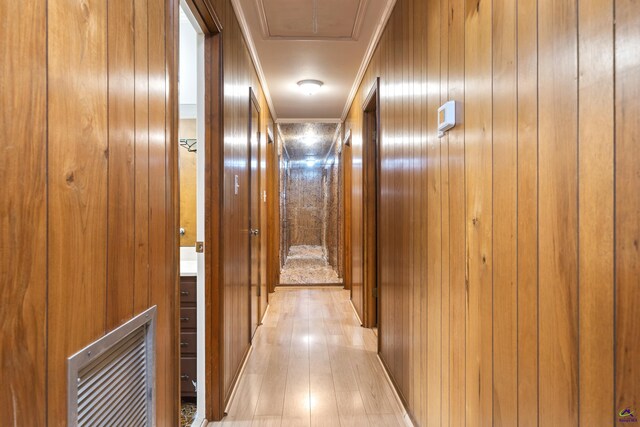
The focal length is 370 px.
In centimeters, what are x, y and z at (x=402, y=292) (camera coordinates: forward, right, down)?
(221, 49, 47)

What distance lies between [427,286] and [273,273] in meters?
3.81

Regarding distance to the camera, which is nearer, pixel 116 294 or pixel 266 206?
pixel 116 294

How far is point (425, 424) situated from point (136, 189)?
64.7 inches

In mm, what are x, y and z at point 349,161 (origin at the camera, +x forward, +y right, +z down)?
(5012, 395, -697)

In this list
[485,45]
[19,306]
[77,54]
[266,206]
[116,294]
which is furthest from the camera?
[266,206]

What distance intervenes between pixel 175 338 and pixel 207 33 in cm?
154

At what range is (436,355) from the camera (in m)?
1.63

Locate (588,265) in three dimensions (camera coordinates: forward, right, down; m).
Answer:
(0.74, 0.53, 0.10)

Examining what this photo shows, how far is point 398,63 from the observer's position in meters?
2.28

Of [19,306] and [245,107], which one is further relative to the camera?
[245,107]

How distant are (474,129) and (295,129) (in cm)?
535

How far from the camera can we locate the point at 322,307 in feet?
14.5

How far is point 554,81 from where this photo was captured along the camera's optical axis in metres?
0.84

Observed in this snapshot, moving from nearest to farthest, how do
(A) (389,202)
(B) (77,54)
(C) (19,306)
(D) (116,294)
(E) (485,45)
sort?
(C) (19,306)
(B) (77,54)
(D) (116,294)
(E) (485,45)
(A) (389,202)

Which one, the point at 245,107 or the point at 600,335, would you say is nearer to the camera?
the point at 600,335

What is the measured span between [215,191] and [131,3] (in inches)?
43.8

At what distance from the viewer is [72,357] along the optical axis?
732mm

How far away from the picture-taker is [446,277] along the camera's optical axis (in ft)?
4.96

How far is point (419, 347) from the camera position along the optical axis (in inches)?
73.8

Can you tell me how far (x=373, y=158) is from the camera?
3.59 meters

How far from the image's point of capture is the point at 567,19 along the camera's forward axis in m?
0.79

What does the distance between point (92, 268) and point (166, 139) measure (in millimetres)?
528
